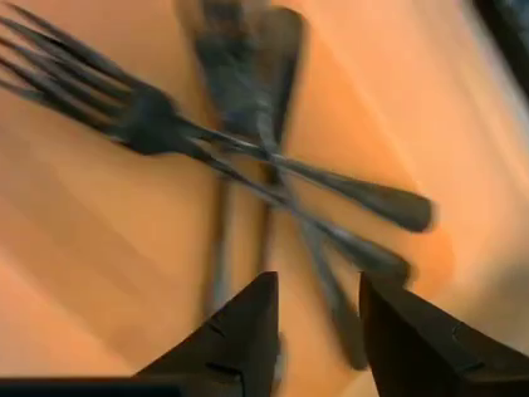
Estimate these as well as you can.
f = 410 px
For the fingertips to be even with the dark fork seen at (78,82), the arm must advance 0.06 meters.
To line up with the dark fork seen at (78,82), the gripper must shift left.
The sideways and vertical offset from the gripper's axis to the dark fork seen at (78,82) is 0.09 meters to the left and 0.05 meters up.
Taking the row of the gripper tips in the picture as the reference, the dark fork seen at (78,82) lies above it.
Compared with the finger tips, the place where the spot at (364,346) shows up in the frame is lower.
